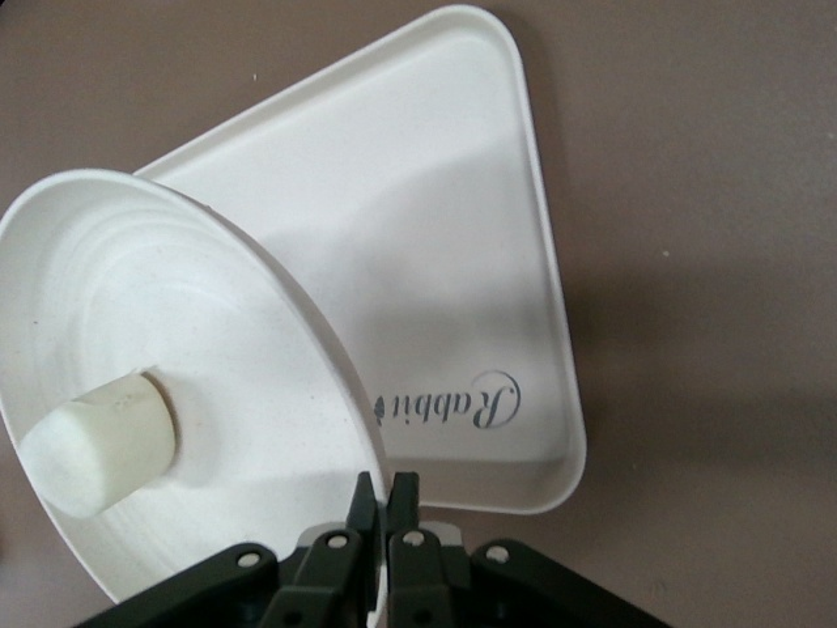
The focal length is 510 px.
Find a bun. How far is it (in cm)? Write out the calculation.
Location: (98, 441)
Endpoints: (73, 400), (130, 494)
Span in the image = √((130 − 73)² + (494 − 400)²) = 110 px
Real span ≈ 4.3 cm
Depth = focal length × real span / span in the image = 510 × 4.3 / 110 = 19.9 cm
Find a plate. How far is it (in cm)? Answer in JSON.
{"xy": [250, 391], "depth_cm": 19.3}
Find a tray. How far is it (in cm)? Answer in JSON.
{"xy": [432, 262], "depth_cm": 24.3}
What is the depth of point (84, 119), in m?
0.388
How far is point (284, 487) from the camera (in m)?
0.194
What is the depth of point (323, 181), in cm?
26.8
